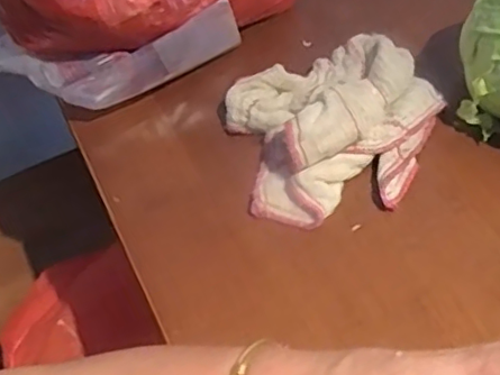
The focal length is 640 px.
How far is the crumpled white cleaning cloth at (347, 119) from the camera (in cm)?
46.3
